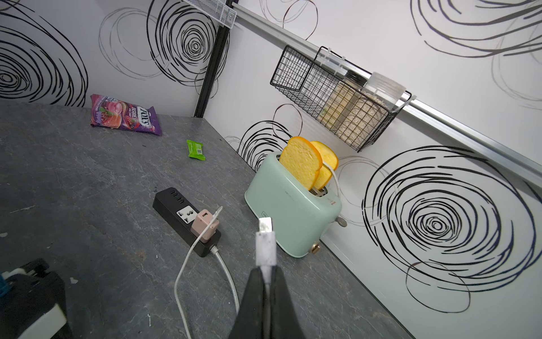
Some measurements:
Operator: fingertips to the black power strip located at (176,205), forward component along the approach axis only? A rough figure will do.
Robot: around 26 centimeters
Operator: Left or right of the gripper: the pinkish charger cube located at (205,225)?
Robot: left
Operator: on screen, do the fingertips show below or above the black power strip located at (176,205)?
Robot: below
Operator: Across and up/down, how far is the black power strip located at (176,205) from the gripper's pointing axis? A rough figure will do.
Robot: left 19 centimeters, then down 16 centimeters
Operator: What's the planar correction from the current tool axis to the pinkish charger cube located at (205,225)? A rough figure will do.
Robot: left 11 centimeters, then down 15 centimeters
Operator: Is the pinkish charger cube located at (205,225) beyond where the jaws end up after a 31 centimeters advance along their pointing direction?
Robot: no
